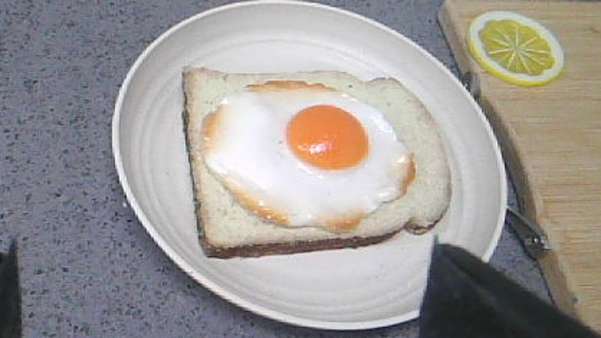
Q1. Tell me how far into the scene the bread sits, measured from the camera. (Unit: mm) Roughly is fine. Tell me briefly.
A1. The bread sits about 323 mm away.

Q2. Does the bread have a width larger than 89 mm? (Y/N)
A2. Y

Q3. How far back from the lens is the plate at (365, 286) (mm)? Roughly is fine. Tell me briefly.
A3. I'd estimate 332 mm.

Q4. 120 mm wide hole, the plate at (365, 286) pass or not
(Y/N)
A4. N

